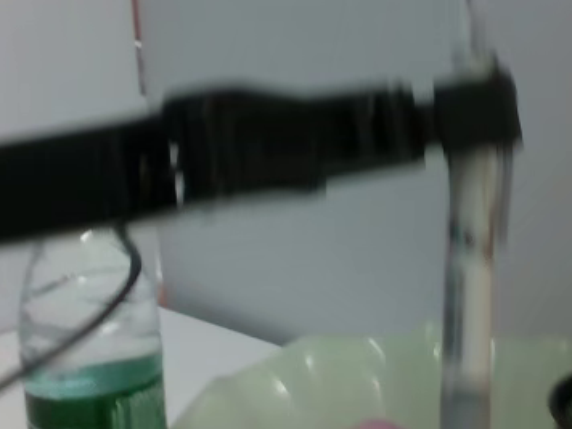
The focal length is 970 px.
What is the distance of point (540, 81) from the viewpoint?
1.630 ft

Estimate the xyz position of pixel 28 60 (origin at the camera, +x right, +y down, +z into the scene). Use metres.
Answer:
(-0.210, -0.126, 0.798)

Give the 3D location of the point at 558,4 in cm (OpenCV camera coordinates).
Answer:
(13.7, -10.6, 48.0)

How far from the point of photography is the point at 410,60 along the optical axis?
1.880 feet

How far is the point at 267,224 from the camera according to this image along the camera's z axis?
28.79 inches

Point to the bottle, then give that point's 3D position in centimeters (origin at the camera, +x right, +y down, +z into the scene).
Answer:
(95,408), at (-7.8, 7.9, 41.0)

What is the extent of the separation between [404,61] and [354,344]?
17.2 centimetres

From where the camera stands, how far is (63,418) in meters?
0.41

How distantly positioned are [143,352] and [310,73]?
29.3 centimetres

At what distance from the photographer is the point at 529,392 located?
497 millimetres

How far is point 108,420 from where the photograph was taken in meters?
0.41

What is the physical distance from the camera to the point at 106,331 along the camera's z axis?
1.347 feet

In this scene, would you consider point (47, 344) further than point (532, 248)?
No

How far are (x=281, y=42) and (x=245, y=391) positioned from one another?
0.28 metres

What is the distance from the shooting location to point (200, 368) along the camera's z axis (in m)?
0.69

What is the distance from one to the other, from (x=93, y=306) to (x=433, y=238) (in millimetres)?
243

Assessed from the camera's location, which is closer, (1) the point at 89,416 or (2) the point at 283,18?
(1) the point at 89,416

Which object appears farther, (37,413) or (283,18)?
(283,18)

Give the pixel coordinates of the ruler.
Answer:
[469, 326]
